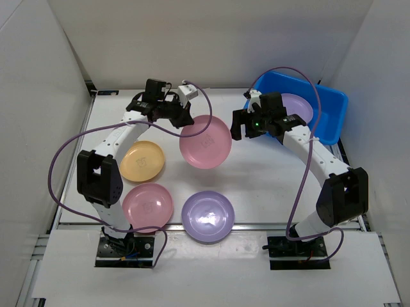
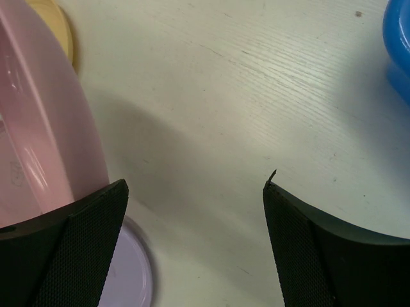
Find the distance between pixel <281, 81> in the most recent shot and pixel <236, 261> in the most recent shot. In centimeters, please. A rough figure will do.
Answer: Straight line: 23 cm.
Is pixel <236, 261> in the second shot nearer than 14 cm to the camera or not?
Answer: No.
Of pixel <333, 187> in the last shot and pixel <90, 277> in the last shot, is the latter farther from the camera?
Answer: No.
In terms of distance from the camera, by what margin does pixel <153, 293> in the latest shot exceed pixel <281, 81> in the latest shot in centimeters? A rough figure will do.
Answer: That's about 8 cm.
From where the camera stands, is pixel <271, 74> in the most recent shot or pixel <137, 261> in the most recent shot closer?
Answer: Pixel <271, 74> in the most recent shot is closer.
